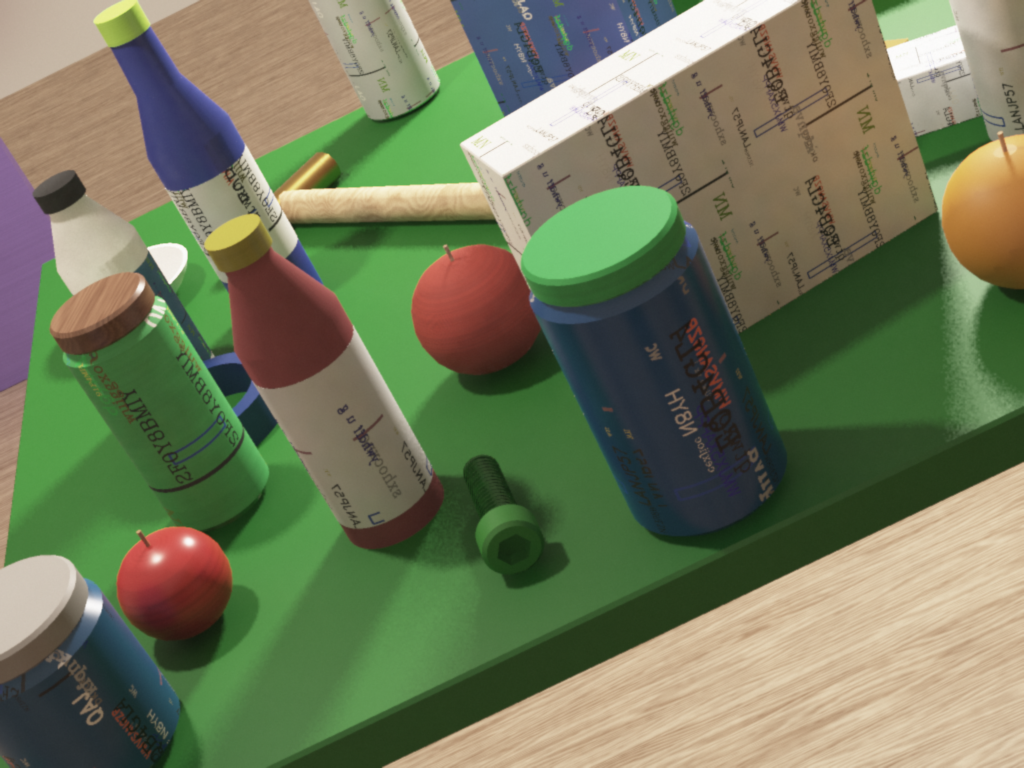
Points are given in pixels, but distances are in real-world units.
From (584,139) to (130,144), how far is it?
3.90m

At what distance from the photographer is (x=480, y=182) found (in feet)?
2.85

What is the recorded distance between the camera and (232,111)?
14.445 ft

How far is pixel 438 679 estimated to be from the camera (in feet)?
2.52

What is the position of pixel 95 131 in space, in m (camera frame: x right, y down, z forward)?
(-1.191, -0.722, 4.752)

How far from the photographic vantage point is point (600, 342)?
0.71 metres

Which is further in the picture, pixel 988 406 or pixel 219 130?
pixel 219 130

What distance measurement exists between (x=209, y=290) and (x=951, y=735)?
99.8 cm

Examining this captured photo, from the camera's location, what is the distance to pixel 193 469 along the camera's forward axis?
3.039ft

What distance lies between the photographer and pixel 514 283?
3.059 feet

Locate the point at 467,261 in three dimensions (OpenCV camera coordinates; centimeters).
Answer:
(-2.5, -6.9, 93.7)

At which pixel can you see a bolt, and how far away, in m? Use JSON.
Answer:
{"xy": [501, 520], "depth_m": 0.794}

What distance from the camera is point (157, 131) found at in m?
1.06

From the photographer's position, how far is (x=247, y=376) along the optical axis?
1.06 metres

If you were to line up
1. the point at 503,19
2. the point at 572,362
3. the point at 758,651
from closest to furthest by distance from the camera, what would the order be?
the point at 572,362 → the point at 503,19 → the point at 758,651

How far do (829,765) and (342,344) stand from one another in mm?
1176

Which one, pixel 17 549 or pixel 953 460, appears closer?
pixel 953 460

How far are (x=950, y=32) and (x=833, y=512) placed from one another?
0.37 metres
